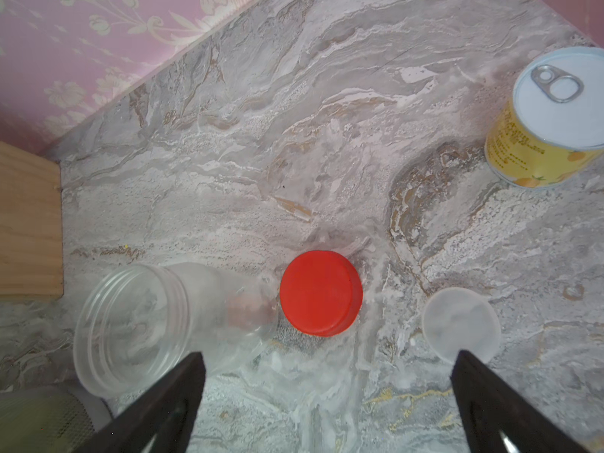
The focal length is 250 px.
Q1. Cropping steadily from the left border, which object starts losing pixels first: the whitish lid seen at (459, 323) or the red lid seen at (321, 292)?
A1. the red lid

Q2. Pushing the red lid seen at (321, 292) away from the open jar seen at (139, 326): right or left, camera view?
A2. right

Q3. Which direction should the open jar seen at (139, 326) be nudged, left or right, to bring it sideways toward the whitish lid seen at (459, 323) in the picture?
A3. right

